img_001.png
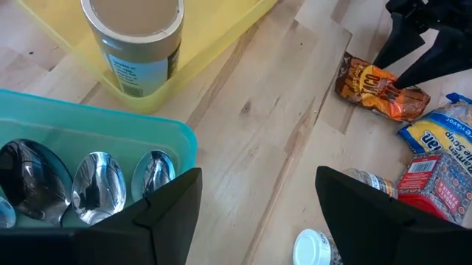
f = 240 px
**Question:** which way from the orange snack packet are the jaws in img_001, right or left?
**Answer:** left

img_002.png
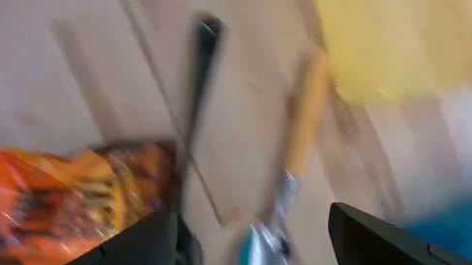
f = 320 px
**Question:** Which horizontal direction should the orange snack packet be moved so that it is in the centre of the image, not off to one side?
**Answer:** right

